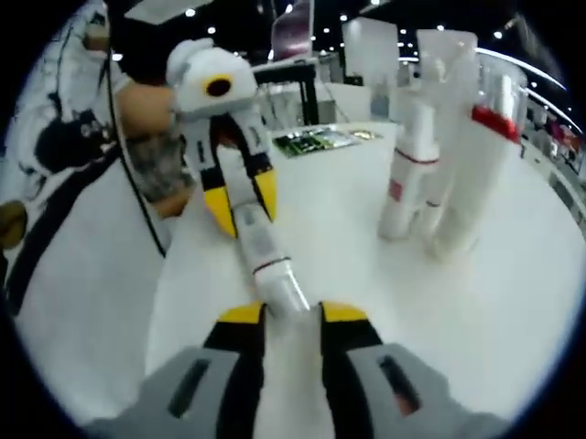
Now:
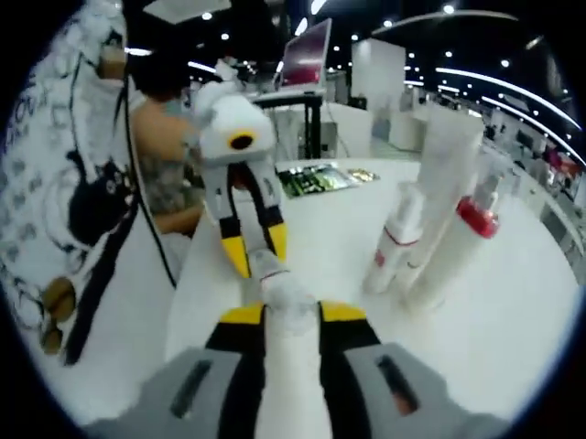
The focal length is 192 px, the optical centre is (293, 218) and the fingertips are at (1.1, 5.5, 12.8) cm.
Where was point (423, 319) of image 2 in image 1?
[456, 266]
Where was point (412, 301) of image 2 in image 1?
[440, 245]
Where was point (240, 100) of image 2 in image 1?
[217, 51]
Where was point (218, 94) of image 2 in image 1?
[194, 49]
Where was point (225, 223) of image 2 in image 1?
[207, 175]
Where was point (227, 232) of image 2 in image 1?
[209, 185]
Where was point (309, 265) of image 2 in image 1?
[311, 219]
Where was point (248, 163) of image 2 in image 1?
[232, 114]
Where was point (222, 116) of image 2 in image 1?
[197, 65]
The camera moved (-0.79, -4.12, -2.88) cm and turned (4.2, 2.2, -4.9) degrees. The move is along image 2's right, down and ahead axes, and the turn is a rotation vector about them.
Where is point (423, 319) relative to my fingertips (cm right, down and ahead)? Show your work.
Same point in image 1: (456, 266)
Lens distortion: too large to triangulate
Estimated depth ≈ 15.0 cm
Right of the camera ≈ 14.1 cm
Down from the camera ≈ 11.0 cm
From the fingertips = (right, down, depth) - fingertips = (14.1, 11.0, 15.0) - (1.1, 5.5, 12.8) = (13.0, 5.5, 2.2) cm
Between the fingers? no
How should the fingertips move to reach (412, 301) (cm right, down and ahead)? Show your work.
Same point in image 1: (440, 245)
Lens distortion: too large to triangulate
Estimated depth ≈ 15.3 cm
Right of the camera ≈ 12.1 cm
Down from the camera ≈ 8.4 cm
From the fingertips = (right, down, depth) - fingertips = (12.1, 8.4, 15.3) - (1.1, 5.5, 12.8) = (11.0, 2.9, 2.5) cm
Between the fingers? no
